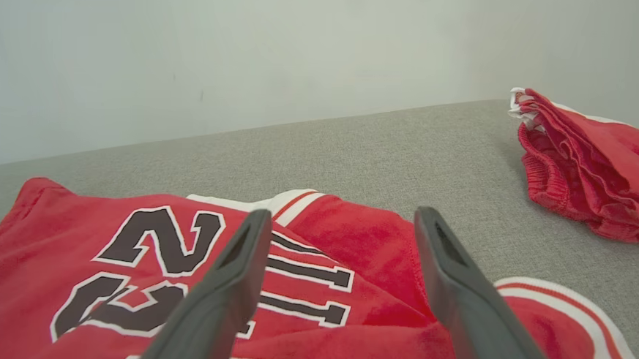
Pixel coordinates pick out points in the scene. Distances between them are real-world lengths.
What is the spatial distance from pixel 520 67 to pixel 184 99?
1.898ft

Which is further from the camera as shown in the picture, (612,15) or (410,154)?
(612,15)

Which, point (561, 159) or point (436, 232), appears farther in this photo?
point (561, 159)

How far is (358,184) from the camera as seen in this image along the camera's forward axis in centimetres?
30.5

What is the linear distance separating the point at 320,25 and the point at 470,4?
0.791 feet

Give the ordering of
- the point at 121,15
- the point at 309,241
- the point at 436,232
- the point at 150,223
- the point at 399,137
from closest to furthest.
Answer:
the point at 436,232, the point at 309,241, the point at 150,223, the point at 399,137, the point at 121,15

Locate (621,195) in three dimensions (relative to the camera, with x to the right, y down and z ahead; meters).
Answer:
(0.183, 0.009, 0.198)

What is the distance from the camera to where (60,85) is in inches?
23.82

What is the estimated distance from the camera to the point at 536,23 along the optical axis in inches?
22.92

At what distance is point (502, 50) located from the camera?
0.601m

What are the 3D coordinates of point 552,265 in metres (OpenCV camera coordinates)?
(0.148, 0.054, 0.210)

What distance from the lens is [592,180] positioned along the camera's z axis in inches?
8.51

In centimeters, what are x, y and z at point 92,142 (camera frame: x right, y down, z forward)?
(-38.4, -6.2, 64.8)

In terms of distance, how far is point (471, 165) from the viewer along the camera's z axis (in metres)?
0.314

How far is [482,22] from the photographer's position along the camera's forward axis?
0.581 m

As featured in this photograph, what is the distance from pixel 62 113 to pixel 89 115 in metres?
0.041

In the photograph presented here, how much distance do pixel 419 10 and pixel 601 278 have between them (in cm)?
49.7

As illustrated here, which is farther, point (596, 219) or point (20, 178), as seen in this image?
point (20, 178)

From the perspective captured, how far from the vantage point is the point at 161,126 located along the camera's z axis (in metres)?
0.642

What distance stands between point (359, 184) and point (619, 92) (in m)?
0.661

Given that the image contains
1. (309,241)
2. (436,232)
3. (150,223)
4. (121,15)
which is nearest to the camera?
(436,232)

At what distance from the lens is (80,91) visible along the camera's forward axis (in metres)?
0.610

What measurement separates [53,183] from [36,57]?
0.393 metres
